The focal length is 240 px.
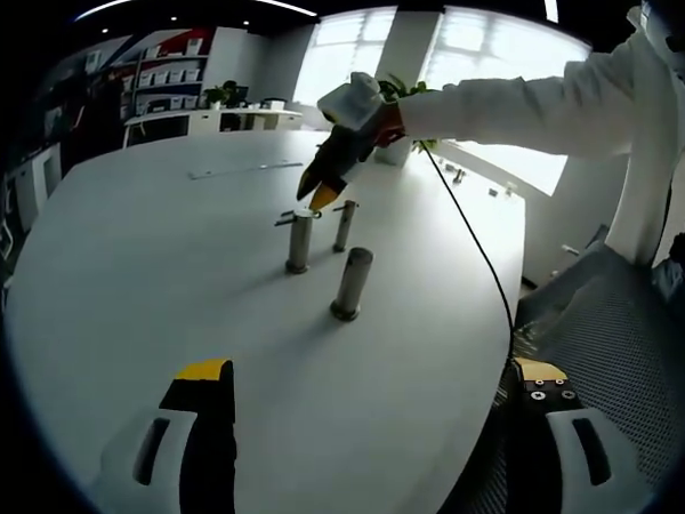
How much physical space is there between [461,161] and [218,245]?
253.4cm

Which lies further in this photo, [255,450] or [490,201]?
[490,201]

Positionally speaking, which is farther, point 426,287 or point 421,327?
point 426,287

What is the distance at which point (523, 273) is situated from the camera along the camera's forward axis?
78.59 inches

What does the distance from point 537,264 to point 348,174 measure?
2.499 m

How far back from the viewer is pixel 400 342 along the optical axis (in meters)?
0.203

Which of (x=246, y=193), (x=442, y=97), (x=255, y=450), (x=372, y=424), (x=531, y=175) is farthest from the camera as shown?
(x=531, y=175)

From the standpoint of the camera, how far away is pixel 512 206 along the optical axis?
0.967 meters

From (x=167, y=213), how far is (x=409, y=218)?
1.379ft

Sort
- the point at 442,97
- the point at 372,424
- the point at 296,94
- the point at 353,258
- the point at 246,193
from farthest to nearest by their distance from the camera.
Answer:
1. the point at 296,94
2. the point at 246,193
3. the point at 442,97
4. the point at 353,258
5. the point at 372,424

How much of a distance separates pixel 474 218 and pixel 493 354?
1.506 ft

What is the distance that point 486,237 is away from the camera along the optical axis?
1.563 feet

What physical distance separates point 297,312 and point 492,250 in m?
0.410

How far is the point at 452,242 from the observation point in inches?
15.91

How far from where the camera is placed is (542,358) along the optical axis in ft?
0.682

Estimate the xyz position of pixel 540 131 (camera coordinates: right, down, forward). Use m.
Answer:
(0.248, -0.164, 0.200)

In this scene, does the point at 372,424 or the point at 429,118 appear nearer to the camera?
the point at 372,424

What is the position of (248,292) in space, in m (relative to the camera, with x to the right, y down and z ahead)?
(-0.088, 0.033, 0.213)

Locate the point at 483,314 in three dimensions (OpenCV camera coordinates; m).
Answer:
(0.170, 0.071, 0.253)

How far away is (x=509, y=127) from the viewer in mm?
223

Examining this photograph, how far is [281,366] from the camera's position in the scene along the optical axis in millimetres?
162

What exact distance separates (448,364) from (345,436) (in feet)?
0.375

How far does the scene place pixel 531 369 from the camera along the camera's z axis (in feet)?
0.250
